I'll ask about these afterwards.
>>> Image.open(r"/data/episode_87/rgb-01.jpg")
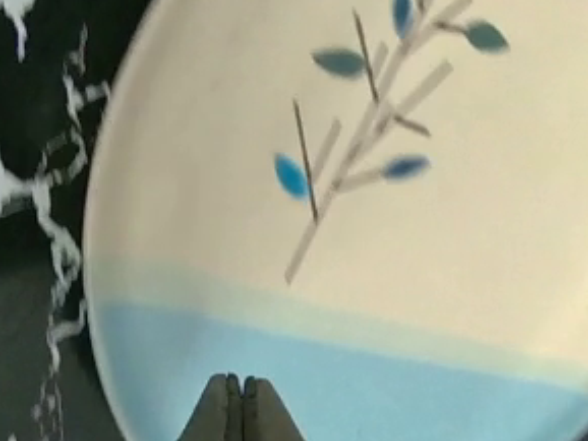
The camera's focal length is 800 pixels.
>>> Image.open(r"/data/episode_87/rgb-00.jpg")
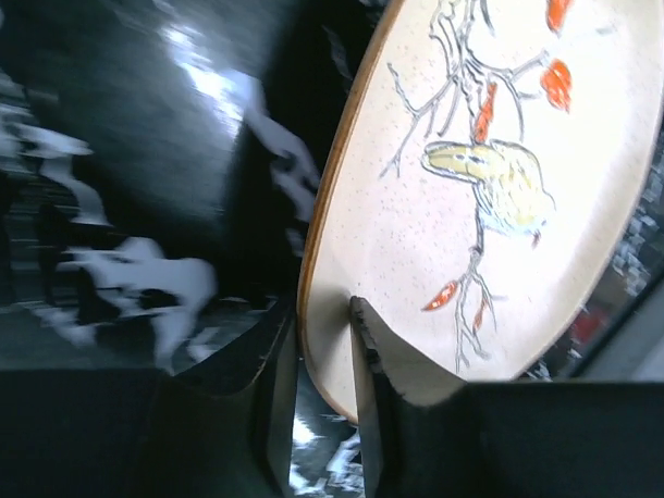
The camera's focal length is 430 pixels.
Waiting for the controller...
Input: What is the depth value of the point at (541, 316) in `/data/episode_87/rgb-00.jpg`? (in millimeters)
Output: 239 mm
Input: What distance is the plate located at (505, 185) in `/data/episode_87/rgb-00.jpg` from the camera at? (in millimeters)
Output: 189 mm
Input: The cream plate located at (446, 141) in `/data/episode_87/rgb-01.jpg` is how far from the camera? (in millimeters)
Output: 199 mm
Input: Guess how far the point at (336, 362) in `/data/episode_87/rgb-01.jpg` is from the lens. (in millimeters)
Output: 208 mm
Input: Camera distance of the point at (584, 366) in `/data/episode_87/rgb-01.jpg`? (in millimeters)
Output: 269 mm
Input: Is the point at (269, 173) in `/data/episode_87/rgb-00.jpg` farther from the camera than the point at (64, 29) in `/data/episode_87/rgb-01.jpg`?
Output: no
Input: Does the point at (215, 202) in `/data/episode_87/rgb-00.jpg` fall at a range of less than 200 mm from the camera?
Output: yes
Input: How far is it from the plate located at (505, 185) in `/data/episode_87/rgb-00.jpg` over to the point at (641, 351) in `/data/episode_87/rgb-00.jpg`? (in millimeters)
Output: 382 mm
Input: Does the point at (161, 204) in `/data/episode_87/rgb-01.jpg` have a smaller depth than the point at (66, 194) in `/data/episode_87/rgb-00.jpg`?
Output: no
